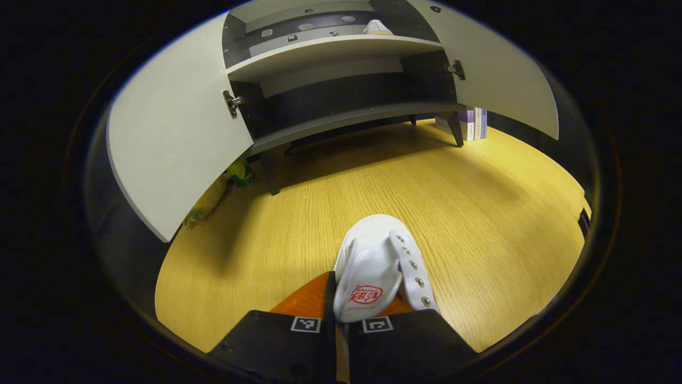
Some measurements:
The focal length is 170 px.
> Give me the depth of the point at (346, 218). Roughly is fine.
24 cm
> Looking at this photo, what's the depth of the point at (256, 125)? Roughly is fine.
32 cm
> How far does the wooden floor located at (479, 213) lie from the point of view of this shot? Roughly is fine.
18 cm
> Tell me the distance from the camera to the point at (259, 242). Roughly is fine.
24 cm
